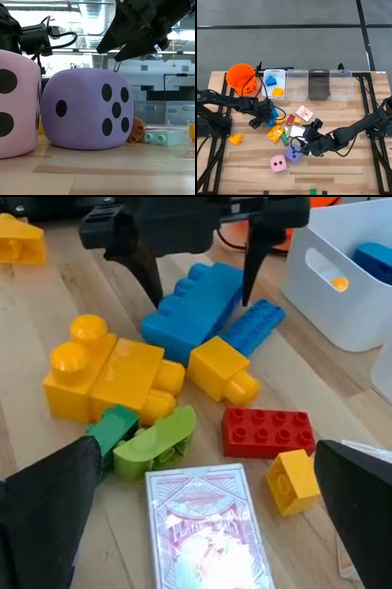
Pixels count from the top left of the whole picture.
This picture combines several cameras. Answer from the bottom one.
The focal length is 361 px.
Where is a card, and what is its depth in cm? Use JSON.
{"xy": [201, 516], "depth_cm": 21.8}
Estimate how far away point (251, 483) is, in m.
0.255
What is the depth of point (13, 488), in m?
0.072
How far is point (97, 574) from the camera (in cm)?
20.9
